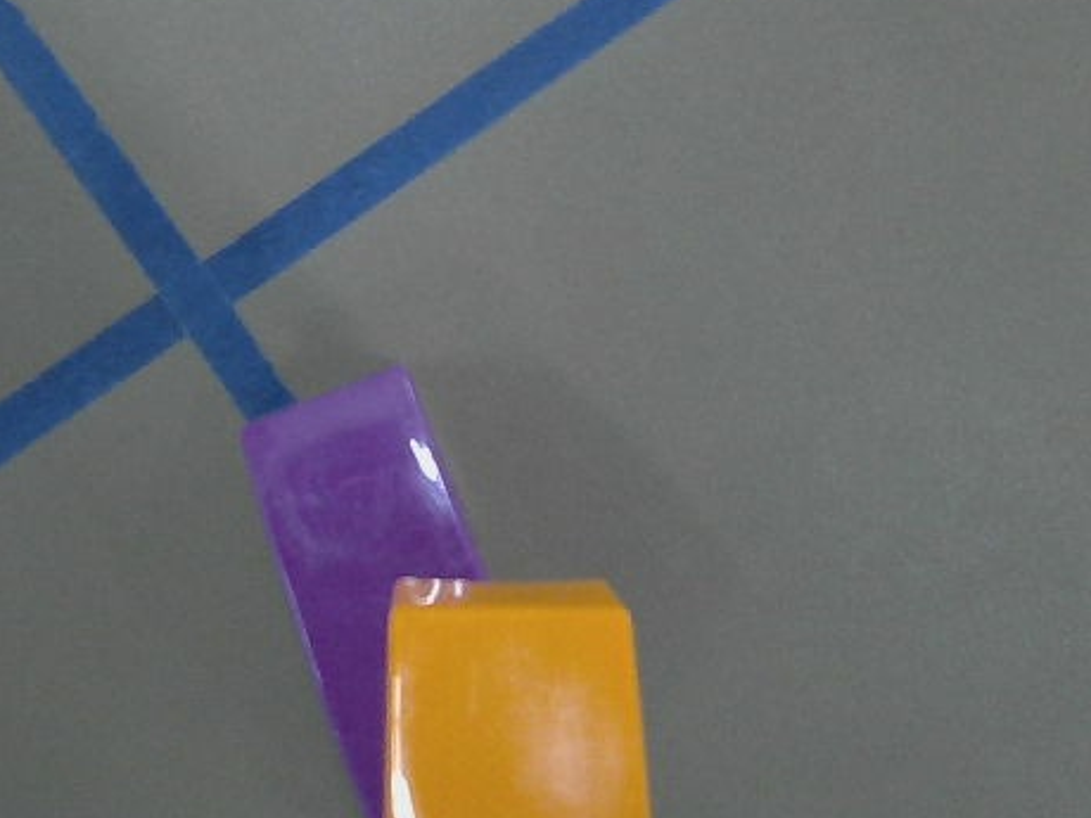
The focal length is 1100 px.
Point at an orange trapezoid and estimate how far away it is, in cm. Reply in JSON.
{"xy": [511, 719], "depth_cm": 13.3}
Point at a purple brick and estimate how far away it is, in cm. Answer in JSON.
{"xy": [356, 496], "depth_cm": 18.5}
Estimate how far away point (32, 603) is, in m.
0.21
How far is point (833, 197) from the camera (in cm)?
20.8
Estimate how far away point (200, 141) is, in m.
0.21
